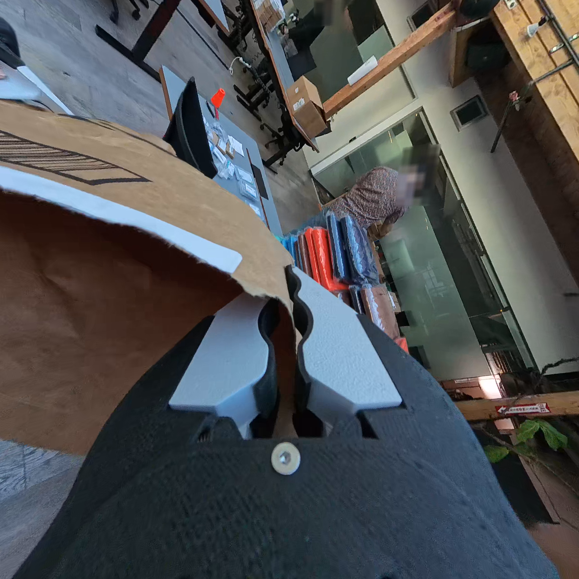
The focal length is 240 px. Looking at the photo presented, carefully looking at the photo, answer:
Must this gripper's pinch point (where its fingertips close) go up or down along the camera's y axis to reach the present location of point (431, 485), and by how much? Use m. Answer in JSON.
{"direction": "down", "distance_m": 0.051}

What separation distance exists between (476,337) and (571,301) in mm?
1237

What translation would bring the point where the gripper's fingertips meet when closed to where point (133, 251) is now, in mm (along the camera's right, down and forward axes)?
(-113, -15, 25)

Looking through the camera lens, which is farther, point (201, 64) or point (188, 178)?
point (201, 64)

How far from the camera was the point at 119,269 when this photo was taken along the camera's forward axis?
0.176m

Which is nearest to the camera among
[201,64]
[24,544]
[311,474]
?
[311,474]

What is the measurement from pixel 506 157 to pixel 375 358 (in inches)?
215.76

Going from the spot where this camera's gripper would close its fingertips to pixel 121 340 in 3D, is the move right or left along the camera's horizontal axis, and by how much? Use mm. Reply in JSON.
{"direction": "left", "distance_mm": 119}

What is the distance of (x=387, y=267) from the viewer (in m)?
4.873

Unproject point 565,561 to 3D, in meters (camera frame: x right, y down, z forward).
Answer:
(2.815, 2.775, 2.477)

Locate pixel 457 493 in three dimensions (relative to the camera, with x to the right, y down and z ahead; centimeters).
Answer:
(3.2, 3.9, 4.6)

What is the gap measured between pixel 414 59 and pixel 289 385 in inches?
260.69

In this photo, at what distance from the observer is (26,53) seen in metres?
1.436

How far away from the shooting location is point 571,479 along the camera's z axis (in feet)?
9.848

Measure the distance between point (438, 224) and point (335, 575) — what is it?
5.234 metres

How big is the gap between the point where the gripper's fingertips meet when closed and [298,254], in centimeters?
98.4

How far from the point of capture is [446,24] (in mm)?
3217

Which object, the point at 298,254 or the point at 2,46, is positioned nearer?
the point at 2,46

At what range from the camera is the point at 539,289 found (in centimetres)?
362.7

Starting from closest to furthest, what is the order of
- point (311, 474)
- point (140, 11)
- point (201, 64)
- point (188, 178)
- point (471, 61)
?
point (311, 474) → point (188, 178) → point (140, 11) → point (201, 64) → point (471, 61)

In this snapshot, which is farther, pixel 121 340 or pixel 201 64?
pixel 201 64

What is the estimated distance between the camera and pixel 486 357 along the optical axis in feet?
13.115

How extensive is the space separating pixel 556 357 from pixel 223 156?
506.5 cm

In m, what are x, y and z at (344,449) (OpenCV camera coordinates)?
(0.012, 0.034, 0.052)

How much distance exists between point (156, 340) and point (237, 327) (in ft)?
0.399

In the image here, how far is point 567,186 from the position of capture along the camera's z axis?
10.932 feet

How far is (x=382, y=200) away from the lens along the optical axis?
2286mm
